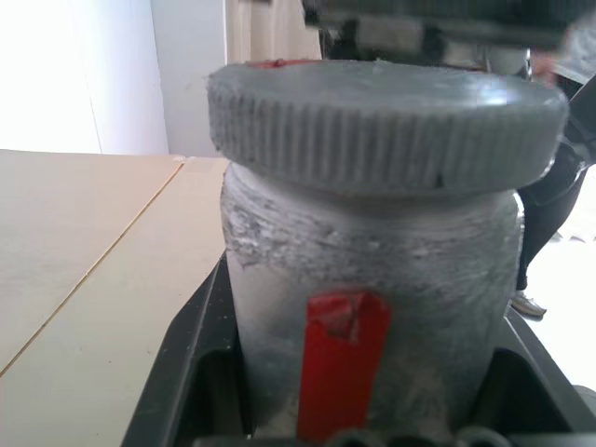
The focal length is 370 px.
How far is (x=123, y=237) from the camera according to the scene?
434 mm

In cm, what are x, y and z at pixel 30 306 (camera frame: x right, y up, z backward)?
(-23.9, -7.2, -32.3)

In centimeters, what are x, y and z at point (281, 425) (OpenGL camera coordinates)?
(-0.3, -3.4, -6.2)

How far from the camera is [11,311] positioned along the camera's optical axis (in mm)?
318

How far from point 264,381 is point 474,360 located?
1.37 inches

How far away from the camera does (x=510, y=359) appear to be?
62 mm

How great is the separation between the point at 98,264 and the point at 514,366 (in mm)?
409

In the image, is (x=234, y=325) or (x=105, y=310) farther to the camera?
(x=105, y=310)

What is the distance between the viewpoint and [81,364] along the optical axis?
27.0 cm

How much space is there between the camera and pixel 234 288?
0.200 feet

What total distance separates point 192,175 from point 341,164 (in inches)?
23.66

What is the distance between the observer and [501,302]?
61mm

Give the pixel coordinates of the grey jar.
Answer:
(372, 280)

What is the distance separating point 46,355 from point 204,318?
11.39 inches

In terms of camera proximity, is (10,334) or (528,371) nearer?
(528,371)

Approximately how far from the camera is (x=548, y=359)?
6.1 centimetres

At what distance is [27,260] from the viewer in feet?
1.265

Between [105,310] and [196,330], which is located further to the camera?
[105,310]
